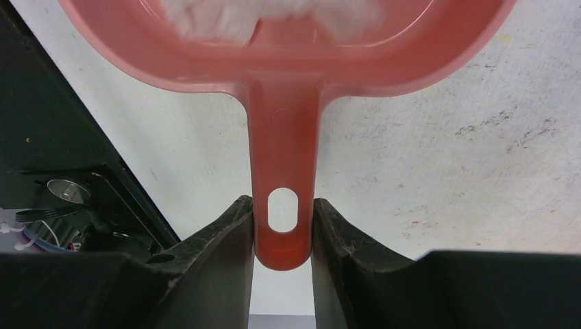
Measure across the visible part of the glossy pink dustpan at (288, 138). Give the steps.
Real size ≈ 10.1 cm
Edges: (288, 21), (288, 269)
Apparent size = 269 - 21 = 248 px
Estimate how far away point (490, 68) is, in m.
0.146
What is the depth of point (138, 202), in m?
0.246
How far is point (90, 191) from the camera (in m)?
0.237
